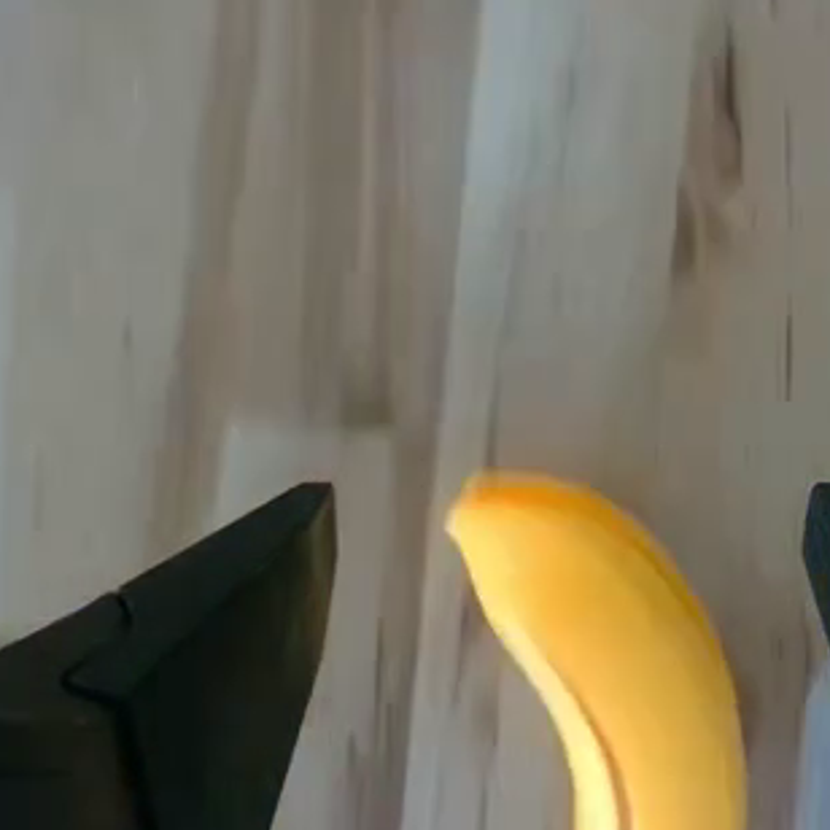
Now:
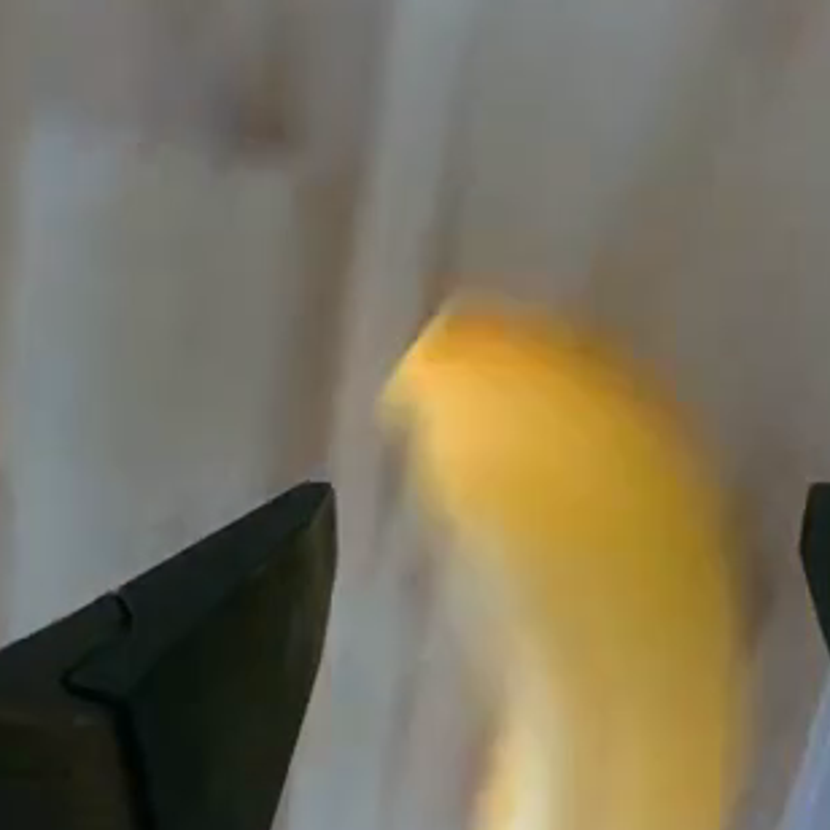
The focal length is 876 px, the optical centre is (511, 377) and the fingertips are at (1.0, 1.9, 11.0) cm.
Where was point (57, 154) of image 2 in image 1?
[245, 434]
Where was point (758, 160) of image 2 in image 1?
[695, 400]
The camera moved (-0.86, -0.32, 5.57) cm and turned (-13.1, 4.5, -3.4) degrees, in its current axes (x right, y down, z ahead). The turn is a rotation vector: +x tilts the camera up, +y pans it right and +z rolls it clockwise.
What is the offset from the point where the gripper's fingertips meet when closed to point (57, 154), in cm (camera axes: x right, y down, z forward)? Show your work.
Same point in image 1: (245, 434)
Lens distortion: small
With the camera's turn undone = (245, 434) rotated by (13.1, -4.5, 3.4) degrees = (166, 212)
Disparity in x = 166 - 57 = 109 px
Pixels from centre = 166 - 511 = -345 px
Depth = (focal length * move right - pixels from centre * move ahead) / disparity = (876 * (-0.86) - (-345) * 5.57) / 109 = (-753.36 - (-1921.65)) / 109 = 1168.29 / 109 = 10.7 cm
Right of the camera = (x - centre x) * depth / focal length = (57 - 511) * 10.7 / 876 = -5.5 cm
Down from the camera = (y - centre y) * depth / focal length = (154 - 377) * 10.7 / 876 = -2.7 cm
Offset = (right, down, depth) - fingertips = (-5.5, -2.7, 10.7) - (1.0, 1.9, 11.0) = (-6.5, -4.6, -0.3) cm
Between the fingers? no
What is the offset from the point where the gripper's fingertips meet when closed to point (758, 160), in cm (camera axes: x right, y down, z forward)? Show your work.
Same point in image 1: (695, 400)
Lens distortion: small
With the camera's turn undone = (695, 400) rotated by (13.1, -4.5, 3.4) degrees = (631, 207)
Disparity in x = 631 - 758 = -127 px
Pixels from centre = 631 - 511 = 120 px
Depth = (focal length * move right - pixels from centre * move ahead) / disparity = (876 * (-0.86) - 120 * 5.57) / (-127) = (-753.36 - 668.4) / (-127) = -1421.76 / (-127) = 11.2 cm
Right of the camera = (x - centre x) * depth / focal length = (758 - 511) * 11.2 / 876 = 3.2 cm
Down from the camera = (y - centre y) * depth / focal length = (160 - 377) * 11.2 / 876 = -2.8 cm
Offset = (right, down, depth) - fingertips = (3.2, -2.8, 11.2) - (1.0, 1.9, 11.0) = (2.2, -4.7, 0.2) cm
Between the fingers? no
